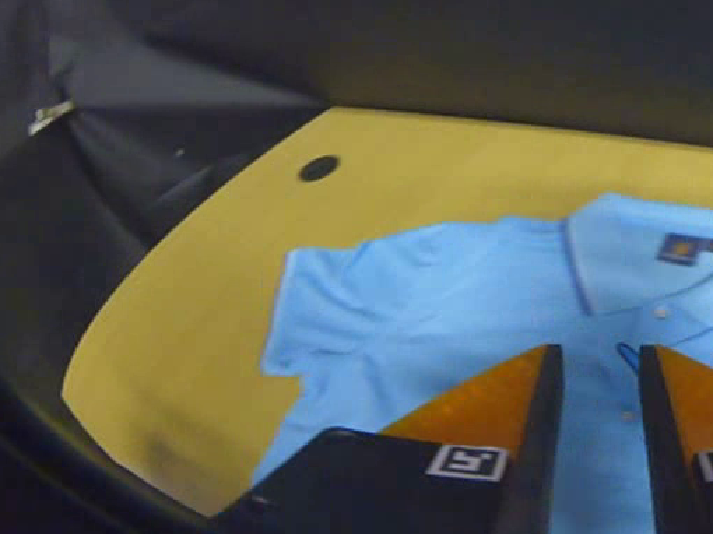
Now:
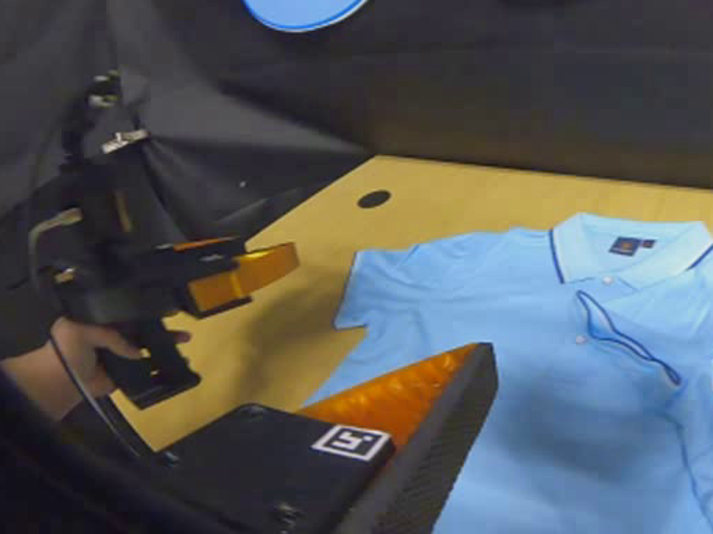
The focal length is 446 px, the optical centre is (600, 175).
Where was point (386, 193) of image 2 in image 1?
[335, 159]
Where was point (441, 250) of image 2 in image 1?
[401, 253]
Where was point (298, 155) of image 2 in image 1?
[238, 114]
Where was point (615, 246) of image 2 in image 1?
[665, 250]
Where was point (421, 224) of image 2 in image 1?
[376, 208]
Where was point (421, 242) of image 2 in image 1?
[373, 238]
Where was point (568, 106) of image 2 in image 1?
[595, 28]
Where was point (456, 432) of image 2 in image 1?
on the gripper
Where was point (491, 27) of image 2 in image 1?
out of view
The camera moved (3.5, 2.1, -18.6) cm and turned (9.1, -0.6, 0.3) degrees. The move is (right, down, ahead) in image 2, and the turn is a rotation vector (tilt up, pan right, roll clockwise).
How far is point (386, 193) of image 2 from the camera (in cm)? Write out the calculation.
Match in image 1: (335, 159)
Lens distortion: too large to triangulate
Depth by eye ≈ 62.6 cm
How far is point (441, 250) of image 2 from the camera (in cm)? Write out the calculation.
Match in image 1: (401, 253)
Lens distortion: too large to triangulate
Depth by eye ≈ 49.8 cm
